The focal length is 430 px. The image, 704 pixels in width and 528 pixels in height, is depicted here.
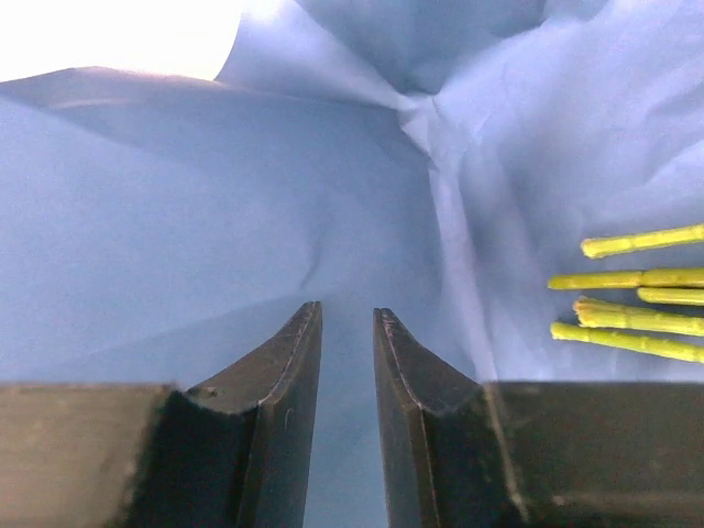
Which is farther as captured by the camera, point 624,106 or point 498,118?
point 498,118

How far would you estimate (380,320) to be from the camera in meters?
0.127

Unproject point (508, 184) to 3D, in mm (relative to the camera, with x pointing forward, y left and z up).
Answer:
(187, -68, 35)

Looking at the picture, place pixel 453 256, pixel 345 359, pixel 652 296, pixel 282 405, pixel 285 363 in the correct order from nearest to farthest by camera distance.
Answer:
1. pixel 282 405
2. pixel 285 363
3. pixel 652 296
4. pixel 345 359
5. pixel 453 256

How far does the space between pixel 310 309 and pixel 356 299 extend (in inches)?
1.66

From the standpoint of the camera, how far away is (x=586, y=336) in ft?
0.529

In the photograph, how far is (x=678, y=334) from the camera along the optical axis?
13.9 cm

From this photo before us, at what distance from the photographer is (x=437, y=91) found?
0.203m

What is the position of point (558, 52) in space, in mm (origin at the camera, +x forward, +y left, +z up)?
(164, -79, 81)

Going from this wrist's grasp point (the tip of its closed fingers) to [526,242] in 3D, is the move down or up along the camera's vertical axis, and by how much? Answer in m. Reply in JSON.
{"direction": "up", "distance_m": 0.027}

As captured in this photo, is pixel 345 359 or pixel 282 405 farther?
pixel 345 359

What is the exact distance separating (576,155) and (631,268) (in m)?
0.047

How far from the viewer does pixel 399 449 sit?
71mm

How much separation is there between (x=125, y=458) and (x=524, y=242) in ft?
0.584

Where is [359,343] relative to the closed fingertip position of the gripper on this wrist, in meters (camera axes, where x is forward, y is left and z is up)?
(0.024, -0.005, -0.014)

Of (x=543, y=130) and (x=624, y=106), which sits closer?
(x=624, y=106)

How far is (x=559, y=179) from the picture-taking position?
0.169 metres

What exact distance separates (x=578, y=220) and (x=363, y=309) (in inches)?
3.54

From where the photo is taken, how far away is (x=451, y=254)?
0.204 m

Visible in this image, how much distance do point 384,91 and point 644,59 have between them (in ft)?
0.334

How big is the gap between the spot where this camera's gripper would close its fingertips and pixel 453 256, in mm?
77

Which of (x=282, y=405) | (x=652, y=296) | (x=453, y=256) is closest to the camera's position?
(x=282, y=405)

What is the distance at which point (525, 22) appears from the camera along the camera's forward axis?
0.550 feet

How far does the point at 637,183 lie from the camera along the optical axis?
147 millimetres

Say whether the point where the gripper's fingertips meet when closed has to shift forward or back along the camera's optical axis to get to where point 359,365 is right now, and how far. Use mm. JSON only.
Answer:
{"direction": "forward", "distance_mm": 22}

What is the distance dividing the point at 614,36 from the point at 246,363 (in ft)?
0.529

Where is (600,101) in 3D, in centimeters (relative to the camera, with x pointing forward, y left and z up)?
(15.4, -8.9, 5.8)
